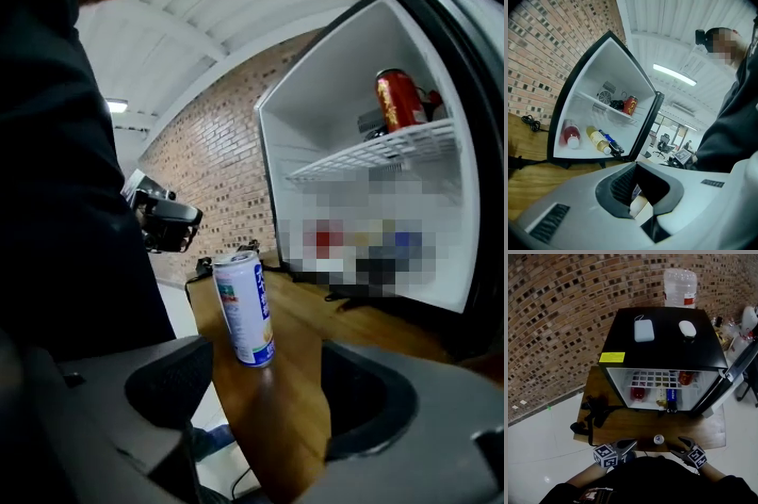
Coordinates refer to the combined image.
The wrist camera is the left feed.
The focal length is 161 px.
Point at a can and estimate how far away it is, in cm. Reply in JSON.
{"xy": [245, 307], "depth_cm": 17.0}
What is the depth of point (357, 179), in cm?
39.2
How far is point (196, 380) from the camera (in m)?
0.07
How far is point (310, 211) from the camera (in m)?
0.44
